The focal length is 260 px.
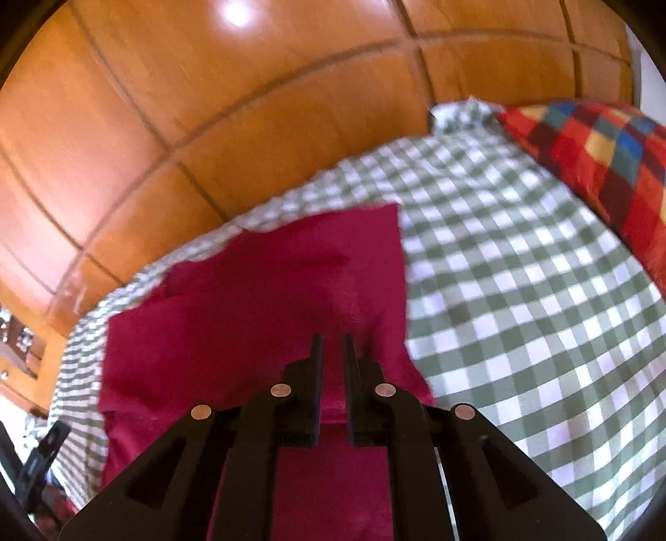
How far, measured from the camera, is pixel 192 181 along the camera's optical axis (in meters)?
0.366

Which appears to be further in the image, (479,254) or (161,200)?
(161,200)

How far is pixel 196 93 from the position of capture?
256mm

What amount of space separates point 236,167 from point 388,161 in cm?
23.7

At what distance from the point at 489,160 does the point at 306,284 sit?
21.9cm

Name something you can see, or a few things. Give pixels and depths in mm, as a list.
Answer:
- bedspread (520, 291): 145 mm

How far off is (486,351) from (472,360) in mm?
11

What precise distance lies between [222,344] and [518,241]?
252 mm

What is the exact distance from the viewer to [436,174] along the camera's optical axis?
0.238 metres

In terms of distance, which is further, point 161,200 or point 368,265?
point 161,200

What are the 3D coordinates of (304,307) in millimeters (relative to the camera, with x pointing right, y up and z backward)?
(-19, -20, -180)

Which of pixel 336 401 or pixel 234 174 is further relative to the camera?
pixel 234 174

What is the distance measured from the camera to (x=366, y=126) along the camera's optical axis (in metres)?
0.333

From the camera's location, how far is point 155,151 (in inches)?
12.14

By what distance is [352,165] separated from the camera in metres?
0.306

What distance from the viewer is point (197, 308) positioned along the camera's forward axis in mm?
219

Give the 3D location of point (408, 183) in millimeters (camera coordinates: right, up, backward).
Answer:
(80, 99, -246)

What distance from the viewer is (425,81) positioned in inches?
10.88
